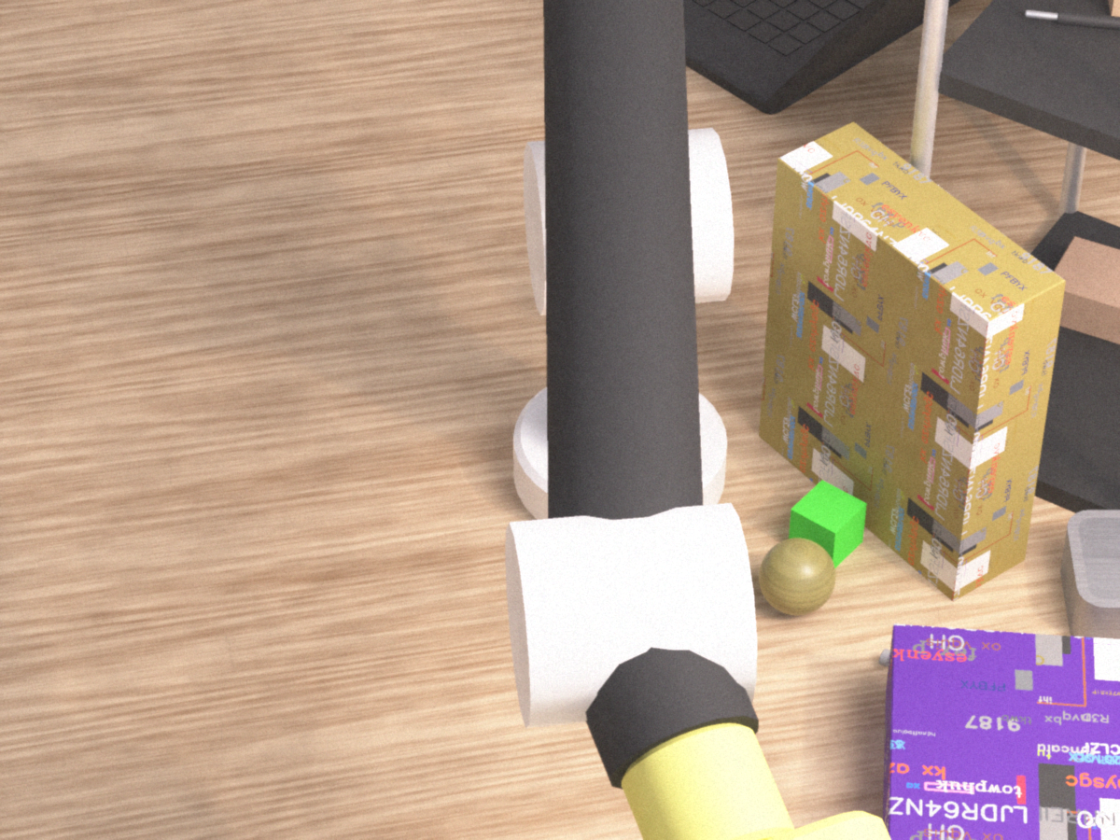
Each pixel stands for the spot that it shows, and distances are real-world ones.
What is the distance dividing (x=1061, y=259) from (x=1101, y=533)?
0.713 ft

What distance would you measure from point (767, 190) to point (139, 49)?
43.9 centimetres

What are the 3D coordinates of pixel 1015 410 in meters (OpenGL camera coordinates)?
(0.245, 0.005, -1.801)

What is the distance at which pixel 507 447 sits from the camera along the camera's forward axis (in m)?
1.966

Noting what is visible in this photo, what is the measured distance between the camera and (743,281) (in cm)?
207.8

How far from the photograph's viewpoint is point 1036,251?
2.080 meters

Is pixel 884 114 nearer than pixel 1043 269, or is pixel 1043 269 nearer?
pixel 1043 269

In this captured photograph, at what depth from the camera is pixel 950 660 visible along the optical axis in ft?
5.801

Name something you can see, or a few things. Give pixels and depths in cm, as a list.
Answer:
- cube (830, 521): 188.0 cm
- plug (1078, 19): 181.7 cm

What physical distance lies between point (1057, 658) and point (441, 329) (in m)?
0.467

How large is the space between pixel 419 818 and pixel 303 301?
422 millimetres

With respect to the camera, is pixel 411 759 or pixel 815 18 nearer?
pixel 411 759

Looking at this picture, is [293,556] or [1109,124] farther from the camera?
[293,556]

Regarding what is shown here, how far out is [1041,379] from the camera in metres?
1.800

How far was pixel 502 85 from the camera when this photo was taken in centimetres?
222.2

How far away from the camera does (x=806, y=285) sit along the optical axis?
186.2cm

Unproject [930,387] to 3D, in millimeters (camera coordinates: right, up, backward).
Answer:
(199, 17, -1804)

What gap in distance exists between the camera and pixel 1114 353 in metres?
2.011
